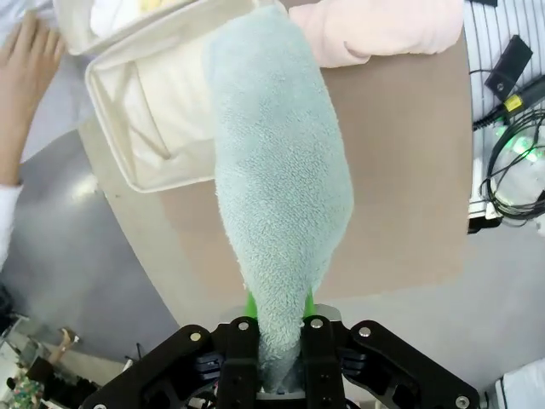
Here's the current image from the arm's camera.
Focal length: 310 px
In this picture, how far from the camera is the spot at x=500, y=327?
approx. 193.3 centimetres
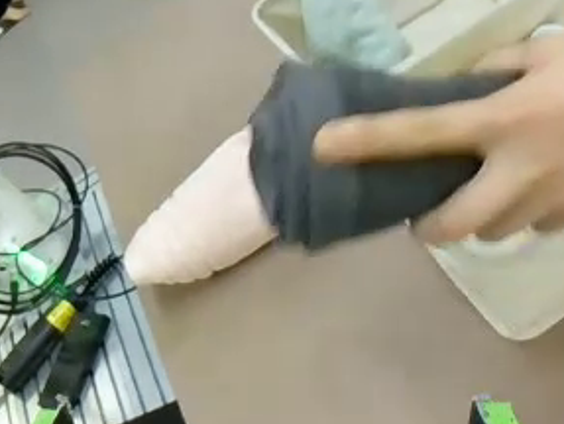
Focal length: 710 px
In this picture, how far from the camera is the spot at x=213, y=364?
approx. 68.9 centimetres
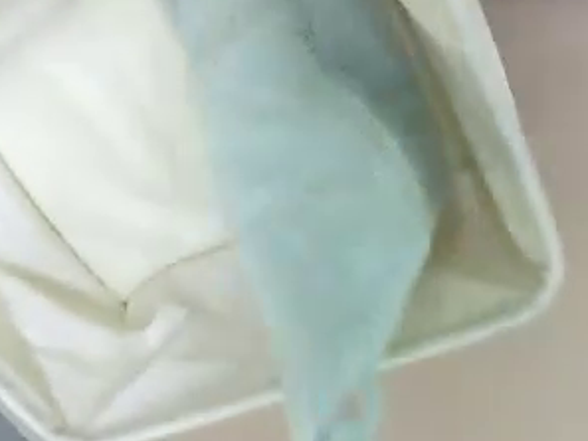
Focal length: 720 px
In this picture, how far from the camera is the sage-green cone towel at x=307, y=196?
approx. 25.6 centimetres
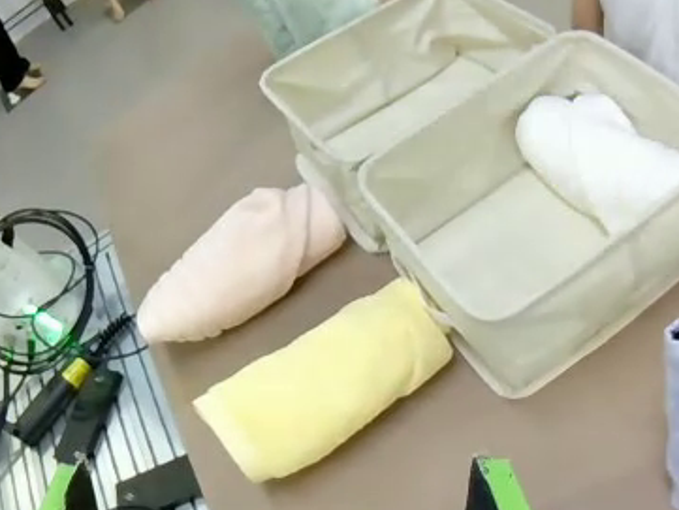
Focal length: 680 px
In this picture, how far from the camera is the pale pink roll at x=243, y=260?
approx. 69.5 centimetres
